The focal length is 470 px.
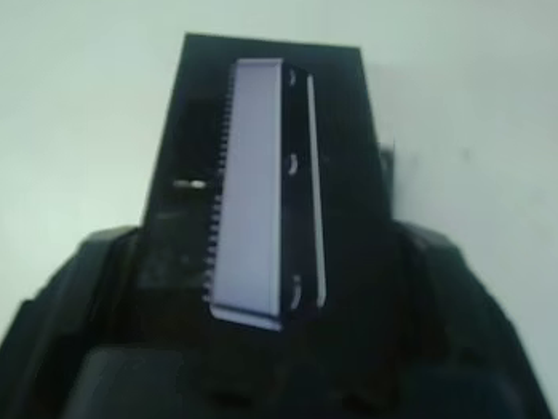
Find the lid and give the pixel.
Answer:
(267, 183)

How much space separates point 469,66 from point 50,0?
0.180m

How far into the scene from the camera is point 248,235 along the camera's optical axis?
95 mm

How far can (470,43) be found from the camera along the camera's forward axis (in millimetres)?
208

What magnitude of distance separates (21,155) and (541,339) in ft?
0.702

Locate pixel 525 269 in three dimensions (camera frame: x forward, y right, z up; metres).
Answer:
(0.179, 0.093, -0.023)

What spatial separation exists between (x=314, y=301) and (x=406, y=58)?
0.497 ft

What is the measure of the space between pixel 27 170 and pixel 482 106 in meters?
0.185

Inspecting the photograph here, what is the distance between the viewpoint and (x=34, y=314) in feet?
0.252

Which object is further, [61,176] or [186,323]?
[61,176]

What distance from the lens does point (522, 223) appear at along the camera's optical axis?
18.5cm

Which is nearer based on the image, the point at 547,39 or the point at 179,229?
the point at 179,229

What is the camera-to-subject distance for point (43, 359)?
0.068 metres

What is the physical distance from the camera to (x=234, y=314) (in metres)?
0.083

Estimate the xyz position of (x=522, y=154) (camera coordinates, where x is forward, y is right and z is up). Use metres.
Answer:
(0.193, 0.095, 0.021)

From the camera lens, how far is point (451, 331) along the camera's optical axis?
0.076m

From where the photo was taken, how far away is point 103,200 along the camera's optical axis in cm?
18.8

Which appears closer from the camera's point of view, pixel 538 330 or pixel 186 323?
pixel 186 323
